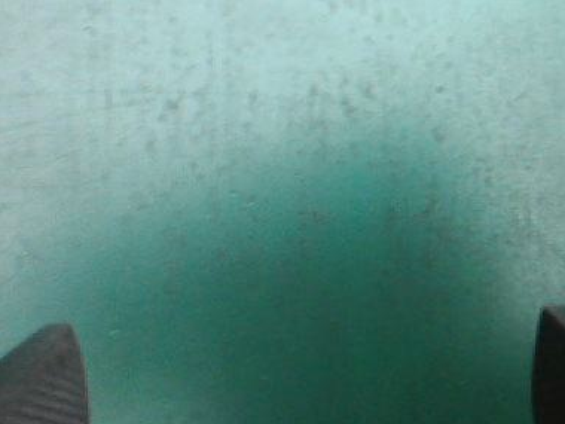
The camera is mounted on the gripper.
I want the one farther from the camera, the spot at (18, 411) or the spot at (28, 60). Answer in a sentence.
The spot at (28, 60) lies farther out.
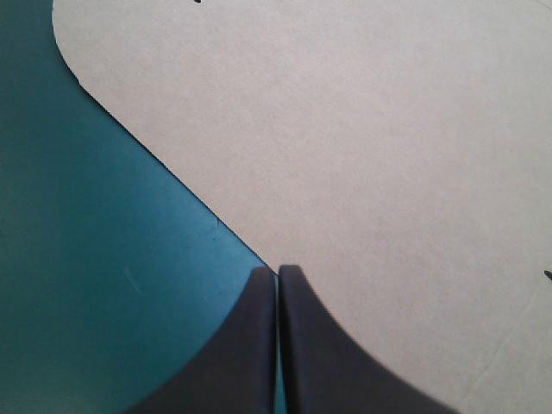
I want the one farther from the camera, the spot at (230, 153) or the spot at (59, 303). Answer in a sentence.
The spot at (230, 153) lies farther out.
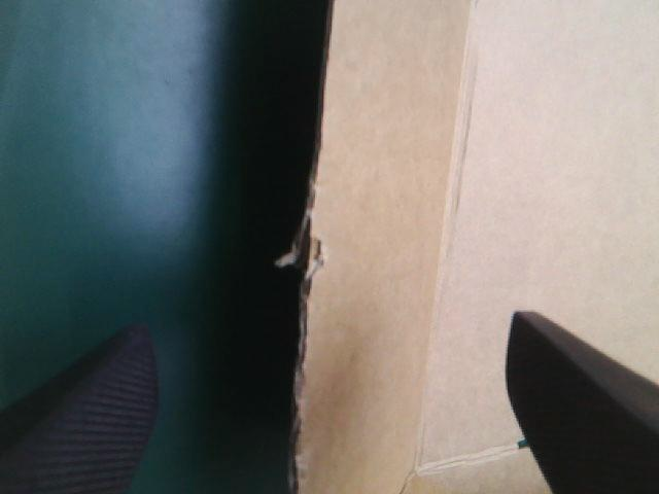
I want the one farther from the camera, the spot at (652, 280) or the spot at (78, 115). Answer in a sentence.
The spot at (652, 280) lies farther out.
